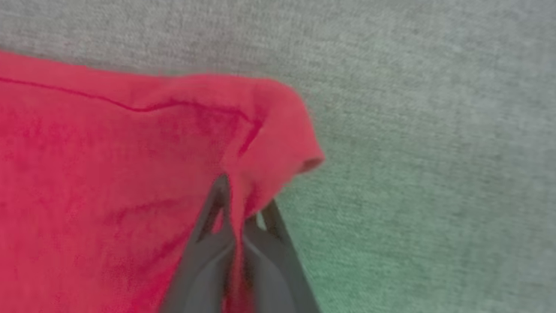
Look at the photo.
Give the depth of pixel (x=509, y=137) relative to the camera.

12.9 cm

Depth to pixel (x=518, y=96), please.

12.9 cm

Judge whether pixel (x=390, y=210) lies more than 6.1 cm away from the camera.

yes

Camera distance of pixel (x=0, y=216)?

10.0 cm

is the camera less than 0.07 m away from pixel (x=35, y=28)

no

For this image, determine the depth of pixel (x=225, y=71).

11.5 cm

